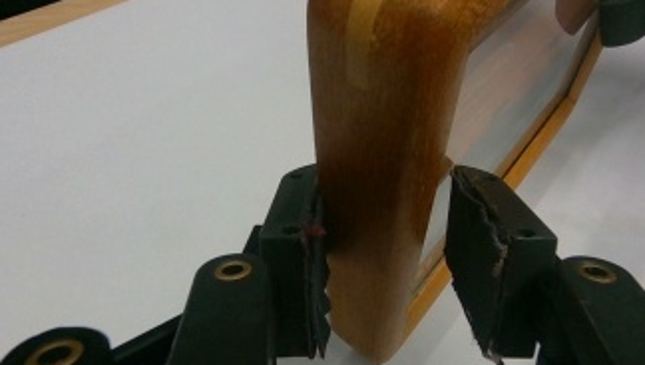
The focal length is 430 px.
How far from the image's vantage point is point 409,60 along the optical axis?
64 millimetres

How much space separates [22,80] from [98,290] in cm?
17.4

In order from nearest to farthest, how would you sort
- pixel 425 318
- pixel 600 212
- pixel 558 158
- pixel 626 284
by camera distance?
pixel 626 284 < pixel 425 318 < pixel 600 212 < pixel 558 158

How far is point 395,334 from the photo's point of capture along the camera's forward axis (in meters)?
0.112

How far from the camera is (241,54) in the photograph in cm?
29.2

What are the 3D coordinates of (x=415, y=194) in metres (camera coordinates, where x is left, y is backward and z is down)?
(-0.017, -0.079, 0.002)

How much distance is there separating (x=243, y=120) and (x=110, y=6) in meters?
0.189

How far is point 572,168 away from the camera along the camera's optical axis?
0.214 m

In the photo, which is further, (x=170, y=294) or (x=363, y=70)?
(x=170, y=294)

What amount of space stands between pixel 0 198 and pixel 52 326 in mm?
81

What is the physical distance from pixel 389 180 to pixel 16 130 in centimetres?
24.2

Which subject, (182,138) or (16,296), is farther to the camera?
(182,138)

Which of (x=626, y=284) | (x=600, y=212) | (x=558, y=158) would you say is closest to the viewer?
(x=626, y=284)

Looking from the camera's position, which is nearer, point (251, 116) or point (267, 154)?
point (267, 154)

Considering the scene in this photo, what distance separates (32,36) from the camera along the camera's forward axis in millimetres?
312

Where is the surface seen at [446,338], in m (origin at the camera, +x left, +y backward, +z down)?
(-0.046, -0.155, 0.057)

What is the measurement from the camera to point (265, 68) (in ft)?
0.921

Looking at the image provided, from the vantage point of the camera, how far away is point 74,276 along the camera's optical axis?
0.178 meters

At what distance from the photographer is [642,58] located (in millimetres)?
285

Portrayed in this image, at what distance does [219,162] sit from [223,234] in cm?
4.6

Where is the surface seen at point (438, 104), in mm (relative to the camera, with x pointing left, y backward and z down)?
(-18, -67, -12)

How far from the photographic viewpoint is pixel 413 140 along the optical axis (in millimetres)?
71
